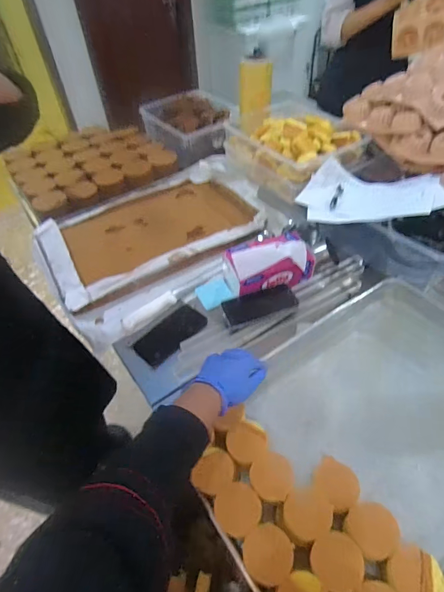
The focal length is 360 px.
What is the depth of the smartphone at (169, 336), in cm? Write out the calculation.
Edge pixels: (141, 359), (198, 311)
True span across the line of sight ≈ 16.4 cm
Span in pixels = √((198 - 141)² + (359 - 311)²) = 75 px
Depth = focal length × true span / span in pixels = 360 × 16.4 / 75 = 78.7 cm
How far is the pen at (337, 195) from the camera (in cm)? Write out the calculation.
Edge pixels: (341, 184), (330, 210)
True span across the line of sight ≈ 7.0 cm
Span in pixels = √((341 - 330)² + (210 - 184)²) = 28 px
Depth = focal length × true span / span in pixels = 360 × 7.0 / 28 = 90.0 cm
